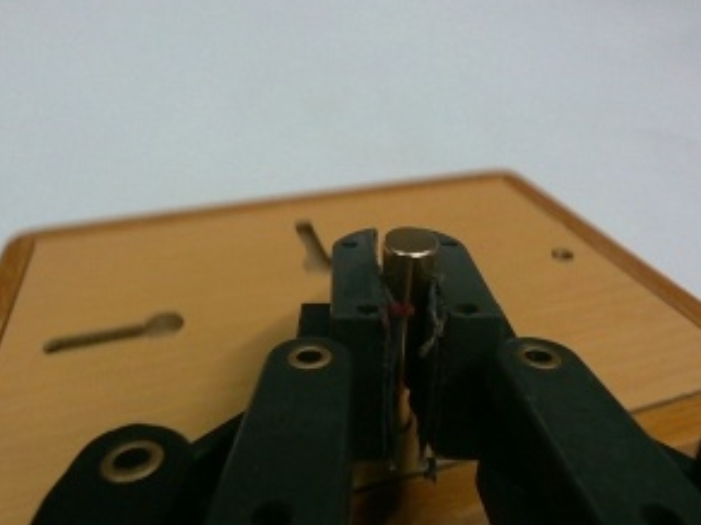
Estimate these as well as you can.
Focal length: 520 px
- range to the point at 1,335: 11 cm
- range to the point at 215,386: 10 cm
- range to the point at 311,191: 21 cm
